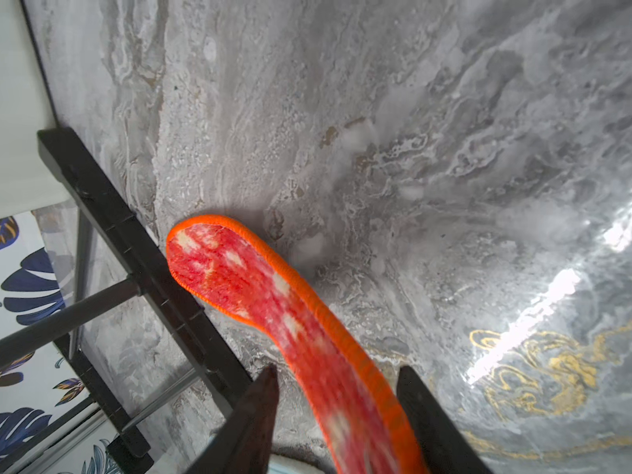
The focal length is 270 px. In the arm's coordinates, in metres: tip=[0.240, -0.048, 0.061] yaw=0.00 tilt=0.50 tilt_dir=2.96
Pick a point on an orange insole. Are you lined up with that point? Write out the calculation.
Orange insole: pixel (225, 265)
Where the gripper would land: (390, 299)
Error right in the image: about -0.116 m
Error up in the image: about -0.006 m, ignoring height (the point only appears above the landing spot because of the viewpoint)
Image right, in the arm's axes = (cos(yaw), sin(yaw)) = (cos(0.00), sin(0.00)) = (1.000, 0.000)
Image up, in the arm's axes = (-sin(yaw), cos(yaw)) = (0.000, 1.000)
Move = error right * image right + error up * image up = -0.116 * (1.000, 0.000) + (-0.006) * (0.000, 1.000) = (-0.116, -0.006) m
Goal = tip + move = (0.240, -0.048) + (-0.116, -0.006) = (0.124, -0.054) m
Distance to move = sqrt((-0.116)^2 + (-0.006)^2) = 0.116 m
Lined up (within 0.02 m)? 0.116 >= 0.02, so no
